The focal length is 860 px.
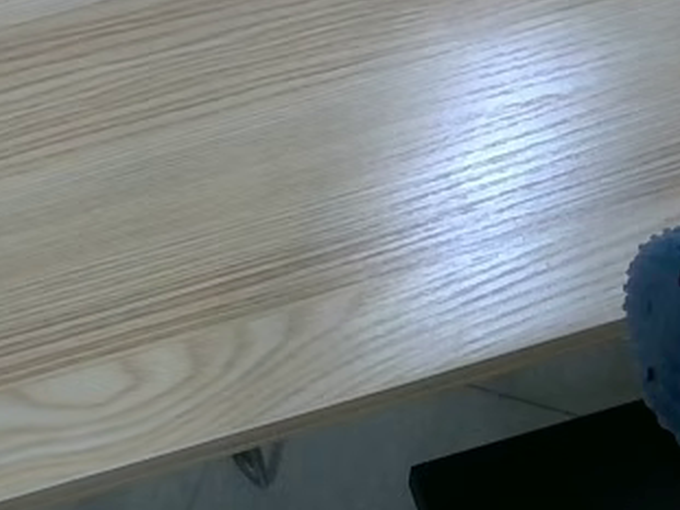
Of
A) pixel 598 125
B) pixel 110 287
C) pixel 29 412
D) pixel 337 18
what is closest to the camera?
pixel 29 412

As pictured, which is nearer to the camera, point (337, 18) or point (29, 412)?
point (29, 412)

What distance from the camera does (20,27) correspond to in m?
0.343

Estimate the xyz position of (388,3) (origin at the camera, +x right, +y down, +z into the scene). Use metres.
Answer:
(0.018, -0.099, 0.341)

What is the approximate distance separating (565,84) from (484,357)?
0.111 meters

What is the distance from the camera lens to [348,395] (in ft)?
0.854

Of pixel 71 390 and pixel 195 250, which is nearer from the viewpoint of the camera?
pixel 71 390

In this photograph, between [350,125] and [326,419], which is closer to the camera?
[326,419]

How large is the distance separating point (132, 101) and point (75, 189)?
1.69 inches

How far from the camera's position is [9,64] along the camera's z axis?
1.093 feet

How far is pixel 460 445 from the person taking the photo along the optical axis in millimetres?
973

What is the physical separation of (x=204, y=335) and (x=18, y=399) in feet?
0.203

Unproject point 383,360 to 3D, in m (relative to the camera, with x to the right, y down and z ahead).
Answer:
(0.013, 0.032, 0.266)

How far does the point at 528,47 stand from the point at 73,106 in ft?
0.565

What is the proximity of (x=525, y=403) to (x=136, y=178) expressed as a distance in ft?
2.528

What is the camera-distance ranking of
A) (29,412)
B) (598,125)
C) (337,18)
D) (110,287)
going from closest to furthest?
(29,412) < (110,287) < (598,125) < (337,18)

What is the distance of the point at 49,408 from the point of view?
0.260 m

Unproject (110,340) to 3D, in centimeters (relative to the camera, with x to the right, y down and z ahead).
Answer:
(-7.4, 2.8, 27.1)

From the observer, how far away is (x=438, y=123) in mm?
311

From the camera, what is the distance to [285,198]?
0.296 m

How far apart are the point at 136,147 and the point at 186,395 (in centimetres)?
9.9

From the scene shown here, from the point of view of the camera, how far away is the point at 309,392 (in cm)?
26.1

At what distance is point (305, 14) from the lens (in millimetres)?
339
